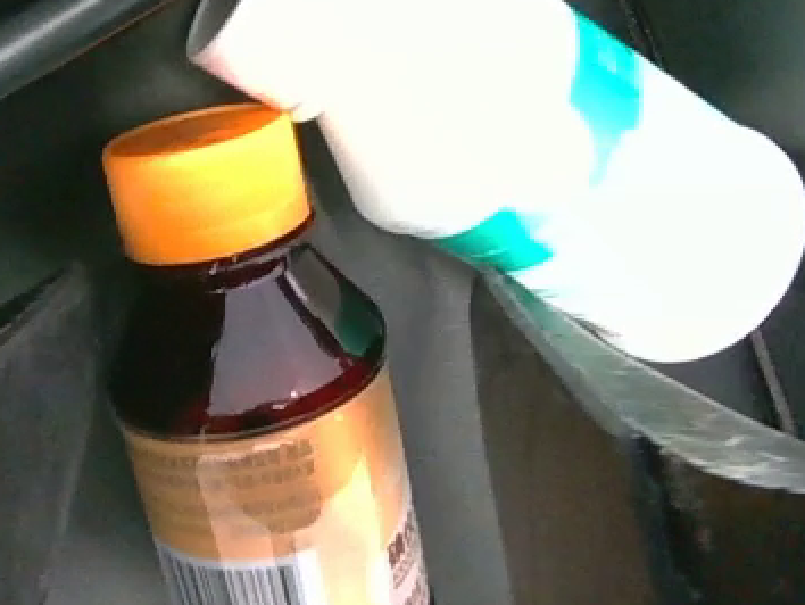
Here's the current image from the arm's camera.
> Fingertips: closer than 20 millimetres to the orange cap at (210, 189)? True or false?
False.
